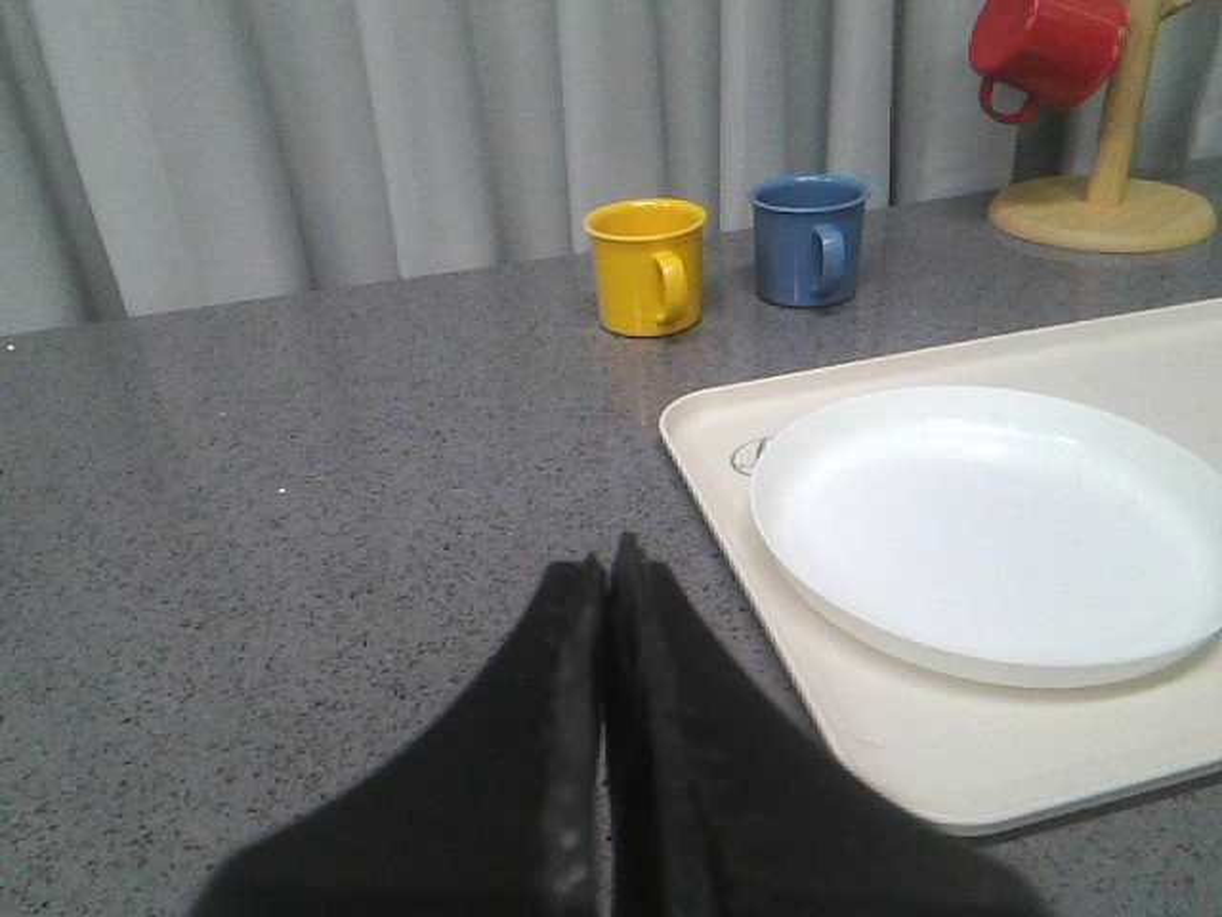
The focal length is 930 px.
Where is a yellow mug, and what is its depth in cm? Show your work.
Position in the image: (646, 258)
Opposite edges: (594, 267), (701, 267)
Size in pixels = 701 − 594 = 107 px
Real size ≈ 6.8 cm
Depth = focal length × real size / size in pixels = 930 × 6.8 / 107 = 59.1 cm
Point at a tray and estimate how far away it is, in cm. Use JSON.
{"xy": [982, 759], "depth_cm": 29.6}
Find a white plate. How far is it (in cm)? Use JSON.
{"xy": [999, 535], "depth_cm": 39.1}
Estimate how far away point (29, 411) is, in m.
0.57
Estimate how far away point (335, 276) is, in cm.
72.9
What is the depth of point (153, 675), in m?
0.36
